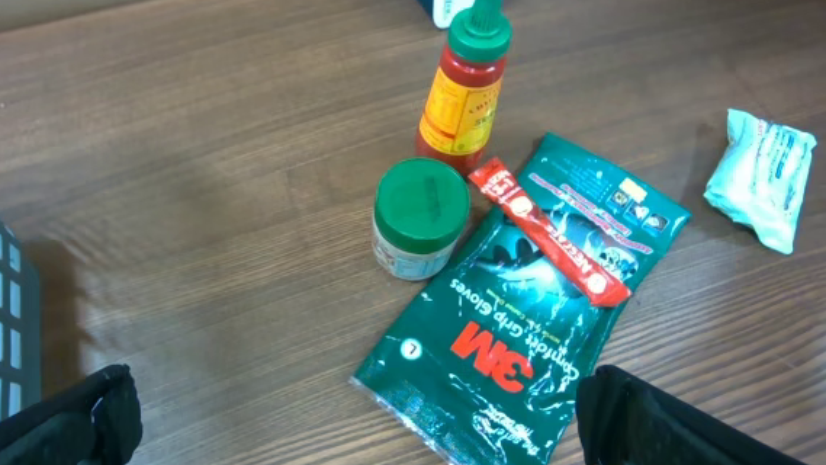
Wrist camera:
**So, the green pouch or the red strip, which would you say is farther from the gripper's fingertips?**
The red strip.

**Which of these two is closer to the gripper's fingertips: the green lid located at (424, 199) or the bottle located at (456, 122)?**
The green lid.

